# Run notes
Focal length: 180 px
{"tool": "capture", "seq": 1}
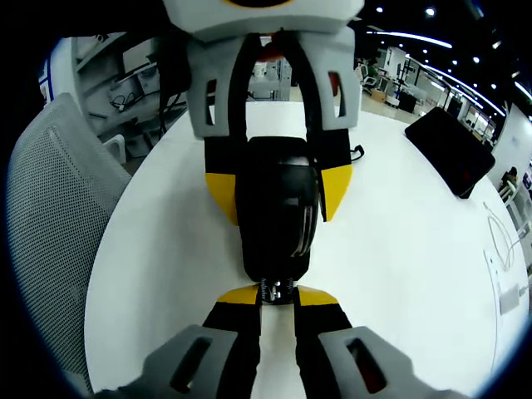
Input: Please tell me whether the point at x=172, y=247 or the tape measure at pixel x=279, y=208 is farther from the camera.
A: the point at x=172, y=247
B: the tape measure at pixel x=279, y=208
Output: A
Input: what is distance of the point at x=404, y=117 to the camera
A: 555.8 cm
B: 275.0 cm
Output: B
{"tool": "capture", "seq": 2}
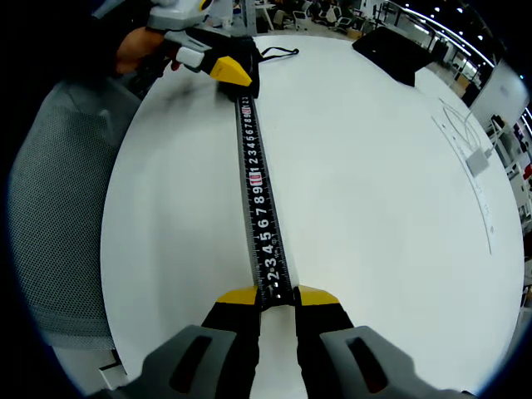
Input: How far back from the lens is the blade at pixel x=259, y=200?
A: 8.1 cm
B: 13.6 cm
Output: B
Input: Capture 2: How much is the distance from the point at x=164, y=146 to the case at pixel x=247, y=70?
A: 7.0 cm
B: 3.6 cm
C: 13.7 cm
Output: C
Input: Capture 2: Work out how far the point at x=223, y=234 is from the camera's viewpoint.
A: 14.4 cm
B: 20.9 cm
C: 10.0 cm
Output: A
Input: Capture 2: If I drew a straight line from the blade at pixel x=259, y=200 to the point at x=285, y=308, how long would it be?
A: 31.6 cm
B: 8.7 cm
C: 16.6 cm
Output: B
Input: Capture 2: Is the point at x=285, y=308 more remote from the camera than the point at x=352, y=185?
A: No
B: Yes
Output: A
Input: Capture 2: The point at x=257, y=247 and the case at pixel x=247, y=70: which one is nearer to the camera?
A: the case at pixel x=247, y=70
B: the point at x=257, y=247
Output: B
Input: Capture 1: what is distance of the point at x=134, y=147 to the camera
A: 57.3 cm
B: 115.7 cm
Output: B
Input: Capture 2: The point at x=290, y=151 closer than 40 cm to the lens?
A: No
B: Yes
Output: B
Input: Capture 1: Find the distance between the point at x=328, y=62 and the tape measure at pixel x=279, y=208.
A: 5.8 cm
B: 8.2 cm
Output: B
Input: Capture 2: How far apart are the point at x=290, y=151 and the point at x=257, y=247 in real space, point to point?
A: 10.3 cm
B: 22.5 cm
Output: A
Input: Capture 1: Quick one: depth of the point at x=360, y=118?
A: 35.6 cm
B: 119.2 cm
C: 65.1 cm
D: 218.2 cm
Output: A
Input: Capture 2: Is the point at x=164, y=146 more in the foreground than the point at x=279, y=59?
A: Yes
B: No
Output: A
